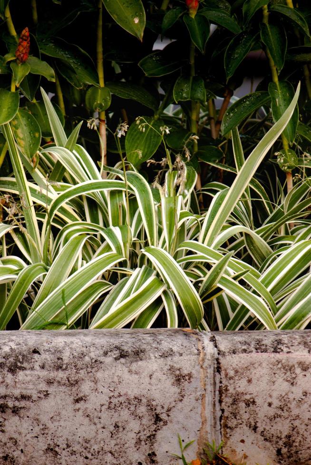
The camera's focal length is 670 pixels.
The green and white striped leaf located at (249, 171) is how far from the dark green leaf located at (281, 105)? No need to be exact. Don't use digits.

Twenty-four centimetres.

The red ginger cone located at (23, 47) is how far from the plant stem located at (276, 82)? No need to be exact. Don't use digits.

Fifty-one centimetres.

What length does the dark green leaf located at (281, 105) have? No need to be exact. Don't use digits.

Twelve centimetres.

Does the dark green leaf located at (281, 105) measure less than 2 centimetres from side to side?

No.

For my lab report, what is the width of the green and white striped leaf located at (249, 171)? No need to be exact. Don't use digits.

Two centimetres.

